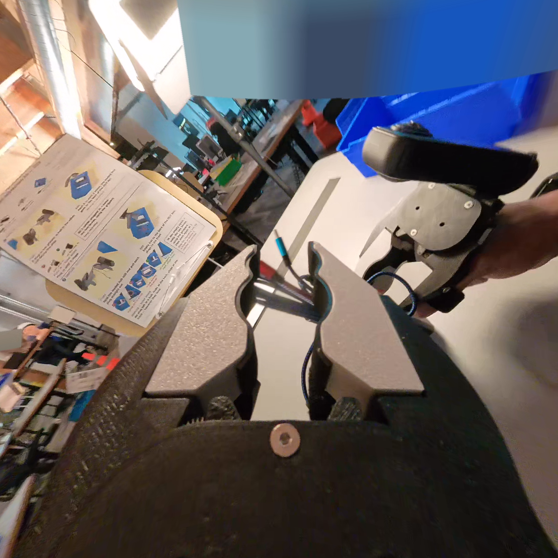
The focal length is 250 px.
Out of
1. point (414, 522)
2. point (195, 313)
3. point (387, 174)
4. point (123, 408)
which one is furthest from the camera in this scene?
point (387, 174)

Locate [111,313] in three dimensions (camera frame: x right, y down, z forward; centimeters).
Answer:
(-36.1, 7.3, 54.5)

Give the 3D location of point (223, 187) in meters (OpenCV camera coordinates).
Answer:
(-0.539, -0.888, 2.390)

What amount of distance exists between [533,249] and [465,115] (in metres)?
0.300

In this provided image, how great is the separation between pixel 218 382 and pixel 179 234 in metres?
0.574

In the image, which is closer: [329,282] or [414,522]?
[414,522]

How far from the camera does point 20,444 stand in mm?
2953

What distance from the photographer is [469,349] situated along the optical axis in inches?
10.55

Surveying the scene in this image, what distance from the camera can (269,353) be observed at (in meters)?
0.490

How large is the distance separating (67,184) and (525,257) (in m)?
0.771

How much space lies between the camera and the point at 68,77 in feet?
10.921

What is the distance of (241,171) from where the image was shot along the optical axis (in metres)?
2.245

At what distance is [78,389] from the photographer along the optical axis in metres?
3.505

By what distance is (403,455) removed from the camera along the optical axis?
0.048 meters

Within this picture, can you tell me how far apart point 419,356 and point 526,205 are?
20.9 centimetres

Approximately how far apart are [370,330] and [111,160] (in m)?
0.685

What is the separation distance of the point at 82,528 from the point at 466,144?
0.216m

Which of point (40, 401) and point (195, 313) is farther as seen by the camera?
point (40, 401)

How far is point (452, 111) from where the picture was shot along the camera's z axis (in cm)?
36.2

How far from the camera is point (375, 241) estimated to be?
0.247 metres

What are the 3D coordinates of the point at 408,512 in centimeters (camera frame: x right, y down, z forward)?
(2.2, 3.9, 4.2)

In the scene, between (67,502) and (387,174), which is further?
(387,174)

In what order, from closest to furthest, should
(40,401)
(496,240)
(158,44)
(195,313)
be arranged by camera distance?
(195,313) → (496,240) → (158,44) → (40,401)
